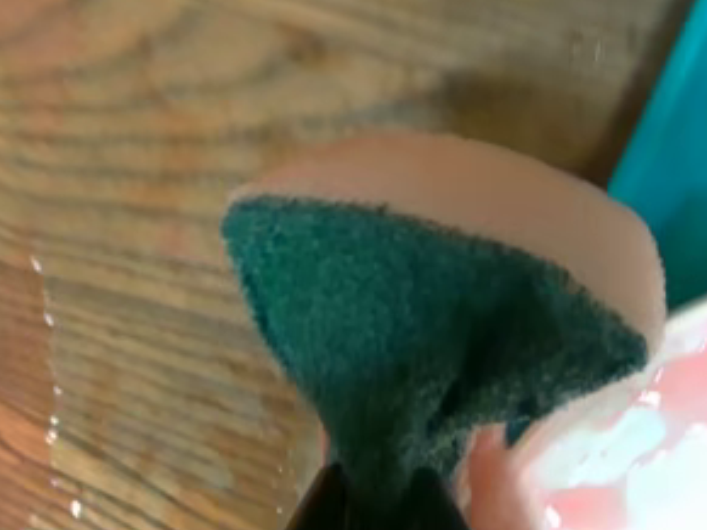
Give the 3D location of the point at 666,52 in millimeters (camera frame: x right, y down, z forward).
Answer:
(59, -40, 144)

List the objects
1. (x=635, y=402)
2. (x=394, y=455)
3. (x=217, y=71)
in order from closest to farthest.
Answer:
(x=394, y=455)
(x=635, y=402)
(x=217, y=71)

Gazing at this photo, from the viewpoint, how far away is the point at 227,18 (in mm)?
176

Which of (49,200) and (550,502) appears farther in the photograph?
(49,200)

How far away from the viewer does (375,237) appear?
77 mm

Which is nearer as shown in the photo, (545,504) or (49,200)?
(545,504)

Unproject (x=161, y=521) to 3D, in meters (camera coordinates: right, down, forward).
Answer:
(-0.051, 0.068, 0.214)

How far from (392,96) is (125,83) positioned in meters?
0.07

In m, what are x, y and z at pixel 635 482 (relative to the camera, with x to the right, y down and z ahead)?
(0.056, 0.043, 0.158)

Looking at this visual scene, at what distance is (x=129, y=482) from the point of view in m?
0.22

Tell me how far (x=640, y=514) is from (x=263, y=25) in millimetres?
130

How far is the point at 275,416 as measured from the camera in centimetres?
19.4

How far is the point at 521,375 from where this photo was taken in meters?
0.08

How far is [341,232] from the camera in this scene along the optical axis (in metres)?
0.08

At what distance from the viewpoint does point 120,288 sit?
20.4cm

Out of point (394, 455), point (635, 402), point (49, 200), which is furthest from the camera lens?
point (49, 200)

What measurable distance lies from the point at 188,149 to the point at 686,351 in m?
0.12

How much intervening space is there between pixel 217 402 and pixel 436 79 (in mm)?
96

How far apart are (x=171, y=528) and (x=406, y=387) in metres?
0.16

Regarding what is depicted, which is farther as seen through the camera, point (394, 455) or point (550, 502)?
point (550, 502)

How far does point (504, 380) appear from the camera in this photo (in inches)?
3.13

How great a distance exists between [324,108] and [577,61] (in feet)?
0.18

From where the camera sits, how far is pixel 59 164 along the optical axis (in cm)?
20.3
